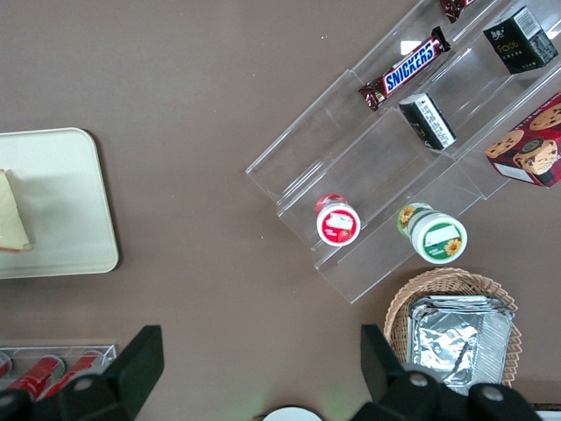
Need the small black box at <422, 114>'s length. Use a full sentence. In the real world, the longest dimension of the small black box at <422, 114> is about 7.7cm.
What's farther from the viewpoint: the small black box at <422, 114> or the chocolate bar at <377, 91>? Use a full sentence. Of the small black box at <422, 114> and the chocolate bar at <377, 91>, the one farther from the camera is the chocolate bar.
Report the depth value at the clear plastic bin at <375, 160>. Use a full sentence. The camera is separated from the clear plastic bin at <375, 160> by 56.8cm.
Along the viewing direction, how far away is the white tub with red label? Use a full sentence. Along the camera's viewing axis, the white tub with red label is 38.4cm out.
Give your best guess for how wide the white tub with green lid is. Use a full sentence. The real width of the white tub with green lid is roughly 4.9cm.
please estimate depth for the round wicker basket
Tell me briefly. The round wicker basket is at a depth of 60.3cm.
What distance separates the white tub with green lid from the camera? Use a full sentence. From the lens, the white tub with green lid is about 35.8cm away.
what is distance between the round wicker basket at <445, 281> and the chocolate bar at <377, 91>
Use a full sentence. Between the round wicker basket at <445, 281> and the chocolate bar at <377, 91>, the distance is 34.5cm.
